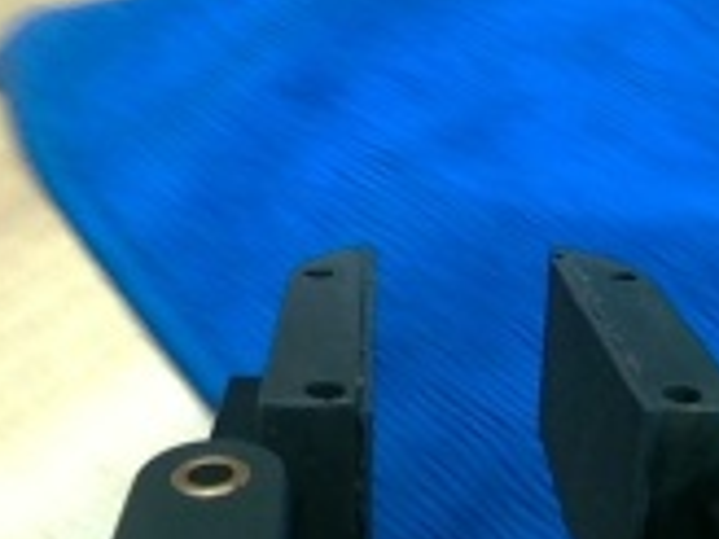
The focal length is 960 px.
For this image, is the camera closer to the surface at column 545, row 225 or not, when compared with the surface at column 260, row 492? No.
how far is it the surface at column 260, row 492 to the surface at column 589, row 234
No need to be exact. 10 centimeters.
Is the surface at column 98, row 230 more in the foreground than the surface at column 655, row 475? No.
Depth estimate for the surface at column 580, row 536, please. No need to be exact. 9 centimeters.
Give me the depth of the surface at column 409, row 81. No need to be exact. 18 centimeters.
